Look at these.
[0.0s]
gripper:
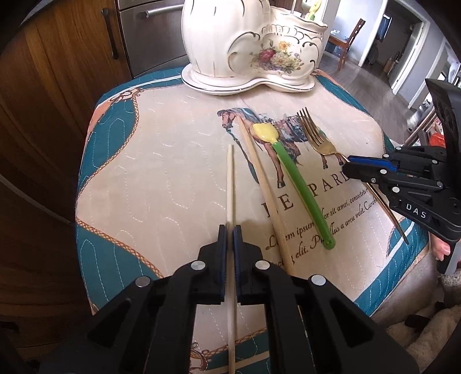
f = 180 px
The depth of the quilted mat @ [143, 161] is 147 mm.
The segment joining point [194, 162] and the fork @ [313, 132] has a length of 137 mm.
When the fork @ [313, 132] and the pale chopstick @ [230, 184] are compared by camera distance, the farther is the fork.
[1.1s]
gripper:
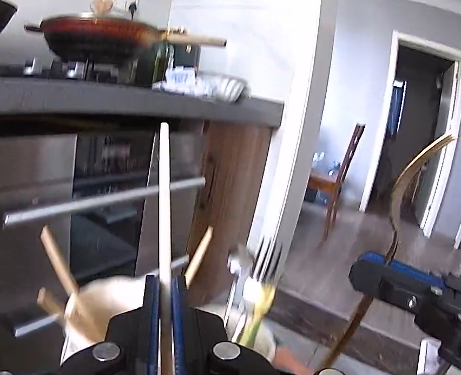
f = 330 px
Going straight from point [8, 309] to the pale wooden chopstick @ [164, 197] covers 488 mm.
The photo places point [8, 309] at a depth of 438 mm.
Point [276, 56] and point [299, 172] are 435 mm apart.
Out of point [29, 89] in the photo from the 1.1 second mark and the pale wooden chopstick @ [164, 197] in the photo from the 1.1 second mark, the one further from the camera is point [29, 89] in the photo from the 1.1 second mark.
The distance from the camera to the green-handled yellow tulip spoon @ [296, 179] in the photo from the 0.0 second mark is 147 mm.
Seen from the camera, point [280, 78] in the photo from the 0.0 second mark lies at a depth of 182 mm.
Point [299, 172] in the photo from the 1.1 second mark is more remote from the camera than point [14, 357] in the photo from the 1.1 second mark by 794 mm.
